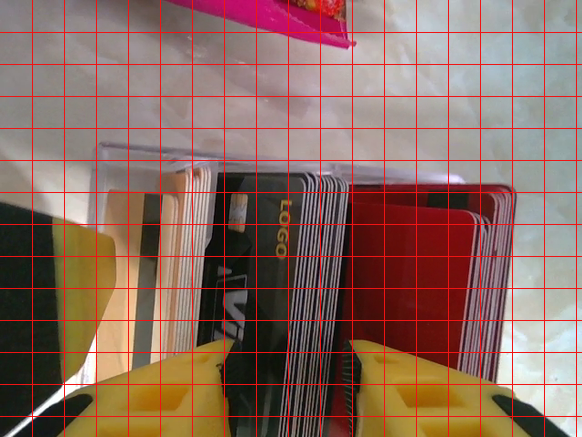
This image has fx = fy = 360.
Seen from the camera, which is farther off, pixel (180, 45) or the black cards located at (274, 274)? pixel (180, 45)
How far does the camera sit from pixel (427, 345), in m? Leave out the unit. 0.083
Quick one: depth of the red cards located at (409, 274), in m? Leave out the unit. 0.087
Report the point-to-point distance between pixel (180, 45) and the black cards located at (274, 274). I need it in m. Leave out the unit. 0.107
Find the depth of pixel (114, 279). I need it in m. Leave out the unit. 0.107
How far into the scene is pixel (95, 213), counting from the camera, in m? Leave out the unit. 0.142
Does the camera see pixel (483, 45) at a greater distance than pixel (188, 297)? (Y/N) Y.
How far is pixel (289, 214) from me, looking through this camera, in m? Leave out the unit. 0.087
